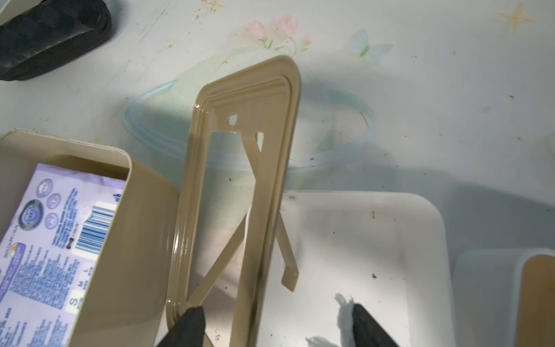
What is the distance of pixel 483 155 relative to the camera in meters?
0.22

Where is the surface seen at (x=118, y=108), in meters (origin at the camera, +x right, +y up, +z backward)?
(-0.194, 0.073, -0.273)

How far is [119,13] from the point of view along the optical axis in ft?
1.05

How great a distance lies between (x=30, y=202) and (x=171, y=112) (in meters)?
0.15

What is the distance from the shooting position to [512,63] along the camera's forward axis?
243 mm

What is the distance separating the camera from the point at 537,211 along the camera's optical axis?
200 mm

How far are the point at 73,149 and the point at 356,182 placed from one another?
0.765ft

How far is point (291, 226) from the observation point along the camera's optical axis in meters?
0.21

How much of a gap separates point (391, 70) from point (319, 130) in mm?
99

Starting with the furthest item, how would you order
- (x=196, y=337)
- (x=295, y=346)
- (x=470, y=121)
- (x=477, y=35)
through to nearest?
(x=477, y=35) > (x=470, y=121) > (x=295, y=346) > (x=196, y=337)

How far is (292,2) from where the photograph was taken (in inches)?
11.59

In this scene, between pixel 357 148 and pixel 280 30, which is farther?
pixel 280 30

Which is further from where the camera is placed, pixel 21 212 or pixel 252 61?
pixel 252 61

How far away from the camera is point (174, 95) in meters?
0.27

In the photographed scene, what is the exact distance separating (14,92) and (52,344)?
1.093 feet

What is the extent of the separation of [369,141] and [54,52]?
1.283ft

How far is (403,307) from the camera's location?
185 mm

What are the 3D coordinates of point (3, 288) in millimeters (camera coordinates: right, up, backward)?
(-192, -75, -149)

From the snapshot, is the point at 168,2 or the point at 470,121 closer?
the point at 470,121

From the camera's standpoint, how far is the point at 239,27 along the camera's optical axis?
0.29m

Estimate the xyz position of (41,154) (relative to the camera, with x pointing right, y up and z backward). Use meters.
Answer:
(-0.186, 0.014, -0.173)

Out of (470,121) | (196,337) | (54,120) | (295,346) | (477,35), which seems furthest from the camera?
(54,120)

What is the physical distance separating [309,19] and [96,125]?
0.28 meters
